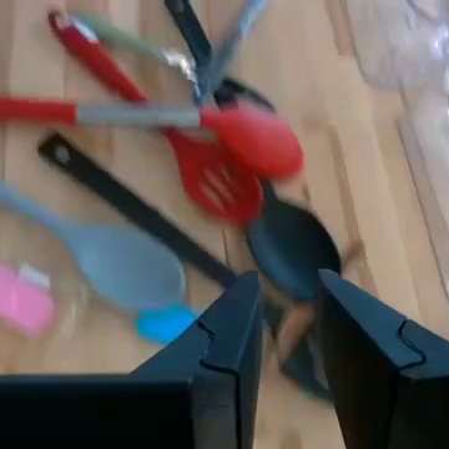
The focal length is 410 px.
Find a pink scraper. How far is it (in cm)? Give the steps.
Location: (9, 297)
Edge pixels: (2, 318), (30, 267)
Size in the image = sqrt((30 - 2)^2 + (318 - 267)^2) = 58 px
Physical size: about 4.1 cm
Distance = focal length * physical size / size in the image = 410 * 4.1 / 58 = 29.0 cm
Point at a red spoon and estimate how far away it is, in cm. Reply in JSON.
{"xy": [258, 137], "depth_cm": 35.8}
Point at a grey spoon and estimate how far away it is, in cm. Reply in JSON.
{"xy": [115, 262], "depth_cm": 31.2}
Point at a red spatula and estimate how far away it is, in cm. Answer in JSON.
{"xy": [221, 175], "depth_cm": 35.9}
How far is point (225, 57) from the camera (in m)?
0.406
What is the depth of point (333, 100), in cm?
43.0
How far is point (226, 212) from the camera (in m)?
0.346
